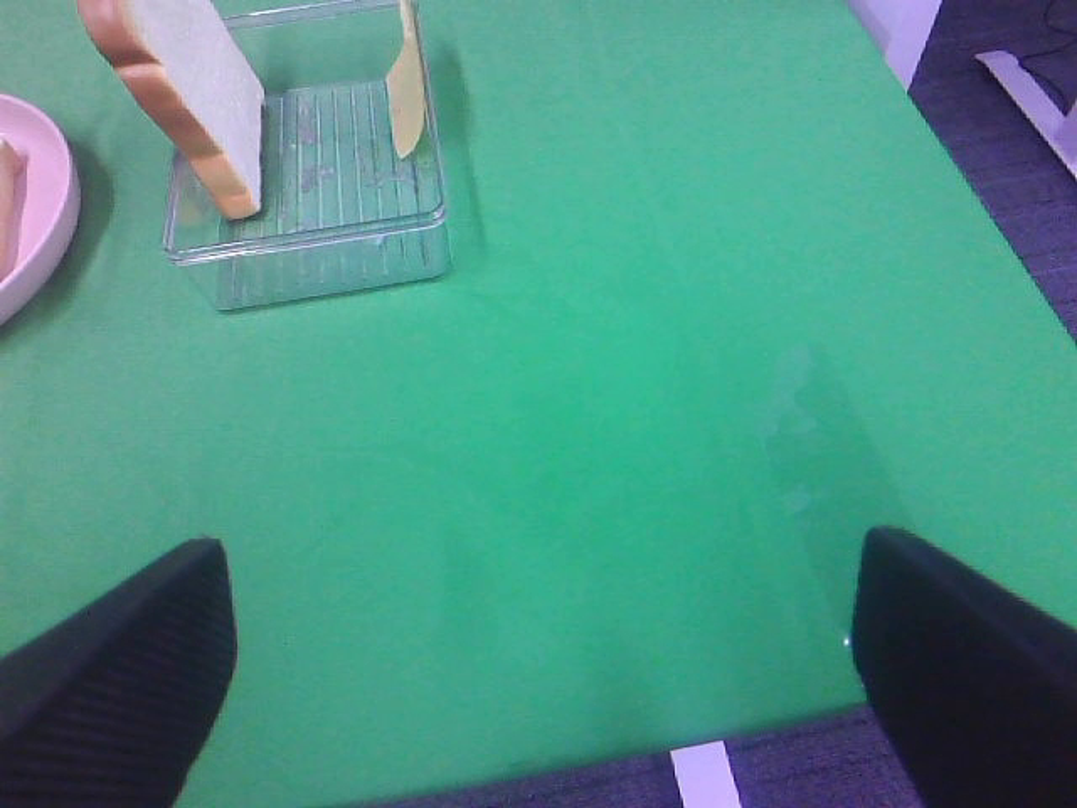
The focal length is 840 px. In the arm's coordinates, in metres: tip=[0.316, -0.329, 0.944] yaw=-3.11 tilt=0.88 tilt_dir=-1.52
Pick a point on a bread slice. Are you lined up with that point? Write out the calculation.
Bread slice: at (170, 49)
Where the gripper would land if lowered straight down: (534, 748)
Error right in the picture ~ -0.168 m
Error up in the picture ~ 0.290 m
Picture right, in the arm's axes = (cos(yaw), sin(yaw)) = (cos(-3.11), sin(-3.11)) = (-1.000, -0.032)
Picture up, in the arm's axes = (-sin(yaw), cos(yaw)) = (0.032, -1.000)
Move = error right * picture right + error up * picture up = -0.168 * (-1.000, -0.032) + 0.290 * (0.032, -1.000) = (0.177, -0.285) m
New position = tip + move = (0.316, -0.329) + (0.177, -0.285) = (0.493, -0.614) m
Distance to move = sqrt(0.177**2 + (-0.285)**2) = 0.335 m
Lined up (within 0.02 m)? 0.335 >= 0.02, so no
